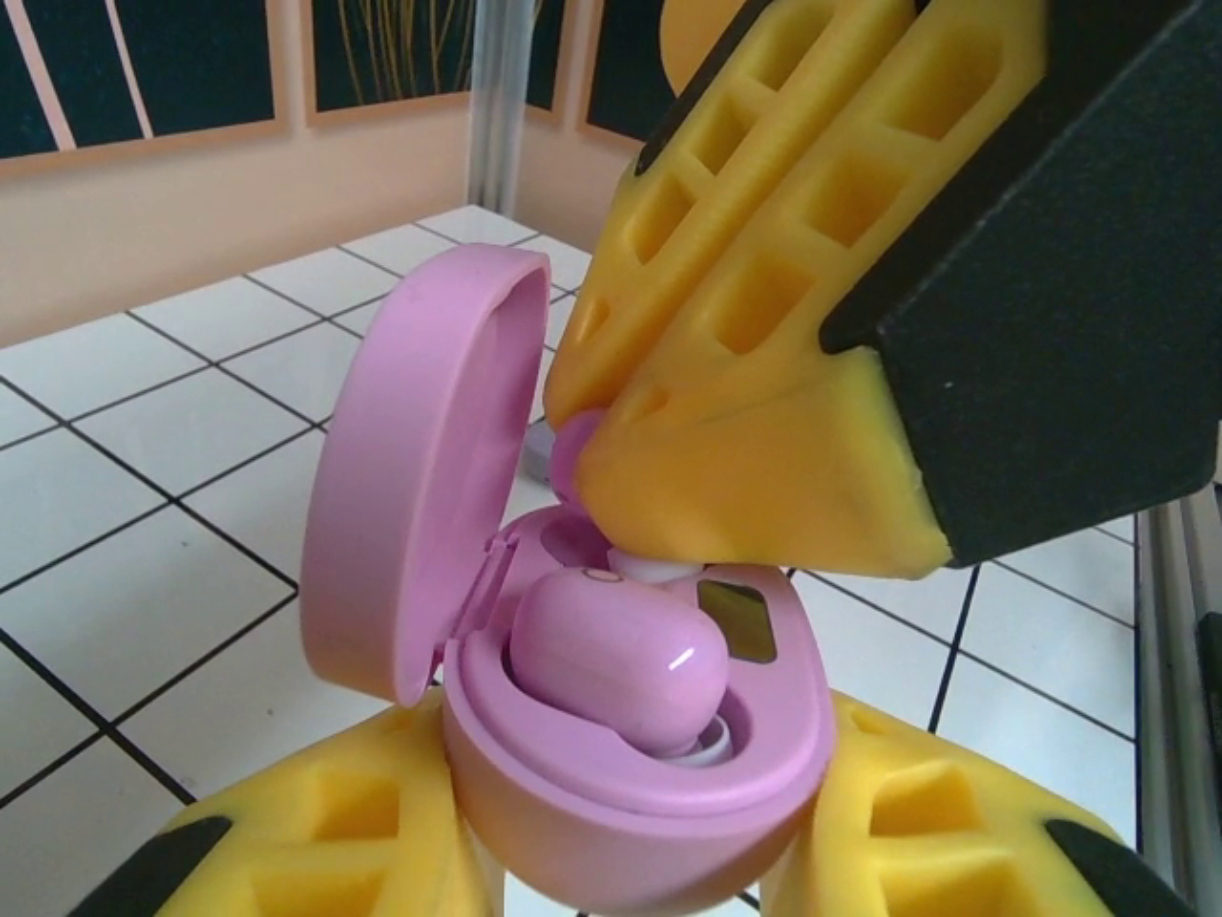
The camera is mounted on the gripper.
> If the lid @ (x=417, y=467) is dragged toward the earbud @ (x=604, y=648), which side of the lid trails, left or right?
left
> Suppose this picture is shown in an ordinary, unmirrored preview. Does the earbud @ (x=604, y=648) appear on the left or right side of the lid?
right
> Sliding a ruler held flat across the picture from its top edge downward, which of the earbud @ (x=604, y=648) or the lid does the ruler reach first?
the lid
